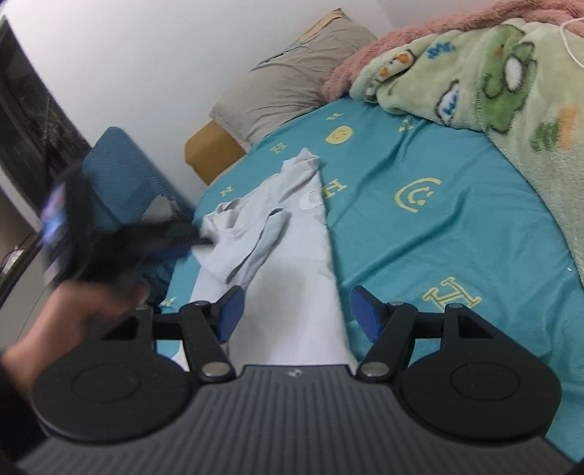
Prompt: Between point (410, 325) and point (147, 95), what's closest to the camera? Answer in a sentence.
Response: Between point (147, 95) and point (410, 325), the nearer to the camera turns out to be point (410, 325).

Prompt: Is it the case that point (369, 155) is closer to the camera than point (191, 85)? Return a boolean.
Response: true

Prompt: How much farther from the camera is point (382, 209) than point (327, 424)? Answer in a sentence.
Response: Point (382, 209) is more remote from the camera than point (327, 424) by 327 millimeters.

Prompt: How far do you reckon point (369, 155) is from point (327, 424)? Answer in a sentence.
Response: The vector from point (369, 155) to point (327, 424) has a length of 487 millimeters.

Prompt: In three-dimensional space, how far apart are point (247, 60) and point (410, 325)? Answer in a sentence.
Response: The straight-line distance between point (247, 60) and point (410, 325) is 1190 millimeters.

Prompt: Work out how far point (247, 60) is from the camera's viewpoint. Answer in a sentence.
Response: Judging by eye, point (247, 60) is 985 millimeters from the camera.

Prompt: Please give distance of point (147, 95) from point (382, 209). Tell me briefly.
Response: Straight-line distance, point (147, 95) to point (382, 209): 1180 millimeters.

